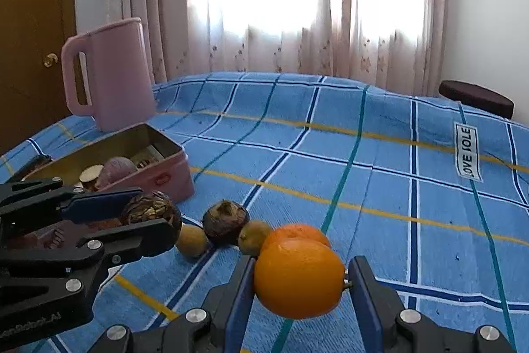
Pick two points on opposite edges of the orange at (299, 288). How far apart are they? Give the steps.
True span ≈ 3.4 cm
Edge pixels: (299, 238), (299, 319)
Span in pixels = 319 - 238 = 81 px
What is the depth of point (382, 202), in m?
0.254
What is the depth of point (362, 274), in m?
0.097
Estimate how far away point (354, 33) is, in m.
1.408
